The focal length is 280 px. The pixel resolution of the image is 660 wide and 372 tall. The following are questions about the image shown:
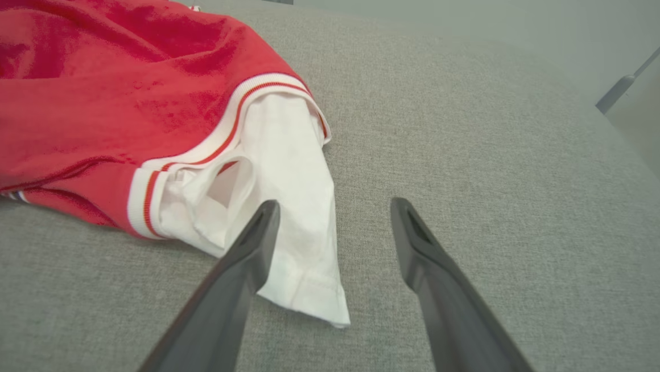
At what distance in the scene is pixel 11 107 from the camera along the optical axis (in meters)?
0.143

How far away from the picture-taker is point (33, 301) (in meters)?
0.127

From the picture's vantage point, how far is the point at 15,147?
13.5cm

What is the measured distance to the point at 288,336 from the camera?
5.37 inches

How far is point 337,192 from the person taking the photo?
18.1cm

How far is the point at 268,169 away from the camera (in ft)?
0.462

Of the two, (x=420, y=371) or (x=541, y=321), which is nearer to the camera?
(x=420, y=371)

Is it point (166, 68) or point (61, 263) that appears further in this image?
point (166, 68)

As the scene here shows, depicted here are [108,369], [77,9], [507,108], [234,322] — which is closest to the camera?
[234,322]

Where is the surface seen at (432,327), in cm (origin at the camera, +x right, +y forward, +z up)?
(2.6, 7.1, -3.6)

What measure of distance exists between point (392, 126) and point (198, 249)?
0.542 ft

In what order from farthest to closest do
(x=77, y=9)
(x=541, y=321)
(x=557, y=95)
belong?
(x=557, y=95), (x=77, y=9), (x=541, y=321)

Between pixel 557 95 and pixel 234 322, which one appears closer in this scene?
pixel 234 322

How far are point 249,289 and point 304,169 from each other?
0.077m

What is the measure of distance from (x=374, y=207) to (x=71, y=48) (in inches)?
9.83

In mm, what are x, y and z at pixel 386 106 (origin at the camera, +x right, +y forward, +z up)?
(48, 241, 68)

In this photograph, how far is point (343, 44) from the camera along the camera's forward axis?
302 mm

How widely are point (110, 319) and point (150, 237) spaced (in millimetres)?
43

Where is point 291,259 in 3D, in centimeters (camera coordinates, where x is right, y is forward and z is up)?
(-1.8, 13.0, -3.4)

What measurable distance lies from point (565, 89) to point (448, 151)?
9.66 inches

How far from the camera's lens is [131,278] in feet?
0.452

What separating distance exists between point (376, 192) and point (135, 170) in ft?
0.453

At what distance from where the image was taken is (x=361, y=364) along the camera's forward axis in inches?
5.32
